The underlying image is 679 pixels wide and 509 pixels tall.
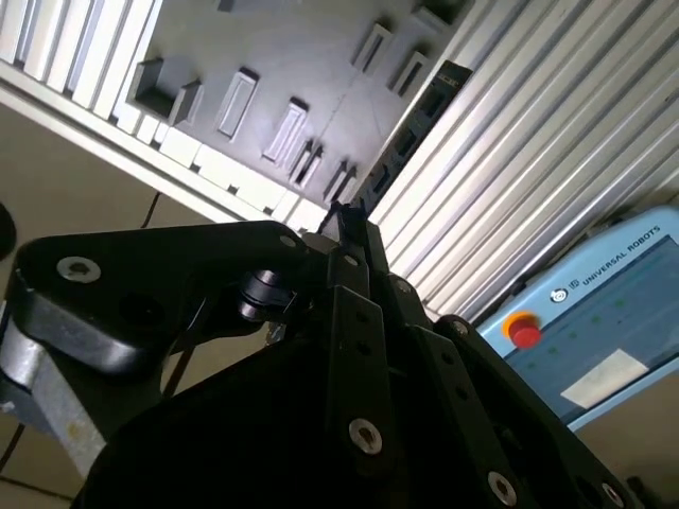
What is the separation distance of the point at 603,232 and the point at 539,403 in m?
0.356

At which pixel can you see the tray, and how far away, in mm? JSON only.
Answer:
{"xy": [308, 54], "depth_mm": 337}

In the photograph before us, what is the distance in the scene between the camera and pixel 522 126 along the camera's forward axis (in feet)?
1.215

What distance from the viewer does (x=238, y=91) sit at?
0.344m

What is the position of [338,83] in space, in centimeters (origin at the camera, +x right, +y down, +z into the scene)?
(0.1, -14.1, 34.7)

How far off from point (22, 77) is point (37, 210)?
12.7 cm

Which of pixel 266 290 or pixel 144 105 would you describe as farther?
pixel 144 105

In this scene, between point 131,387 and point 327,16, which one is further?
point 327,16

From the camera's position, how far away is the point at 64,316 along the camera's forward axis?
0.064m

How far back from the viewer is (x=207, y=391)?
6.9 centimetres

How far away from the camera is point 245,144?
37.1 cm

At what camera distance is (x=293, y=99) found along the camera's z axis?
1.157ft

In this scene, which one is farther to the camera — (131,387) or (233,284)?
(233,284)

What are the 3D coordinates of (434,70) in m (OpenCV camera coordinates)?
(0.080, -0.152, 0.347)

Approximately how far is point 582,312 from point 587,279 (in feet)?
0.142

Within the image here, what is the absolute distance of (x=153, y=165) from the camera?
0.397 metres

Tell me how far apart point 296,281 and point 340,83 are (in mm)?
282

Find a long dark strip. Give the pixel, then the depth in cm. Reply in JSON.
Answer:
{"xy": [419, 123], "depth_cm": 15.0}

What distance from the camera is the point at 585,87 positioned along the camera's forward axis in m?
0.353
